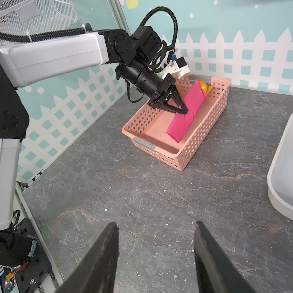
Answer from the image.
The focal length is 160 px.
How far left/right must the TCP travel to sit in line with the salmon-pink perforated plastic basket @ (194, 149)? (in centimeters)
Approximately 10.9 cm to the right.

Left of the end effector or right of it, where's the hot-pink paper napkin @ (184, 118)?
Right, judging by the image.

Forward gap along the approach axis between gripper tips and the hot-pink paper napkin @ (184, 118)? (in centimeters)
Close to 37.9 cm.

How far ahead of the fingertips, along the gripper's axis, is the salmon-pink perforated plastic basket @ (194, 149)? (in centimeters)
About 32.5 cm, forward only.

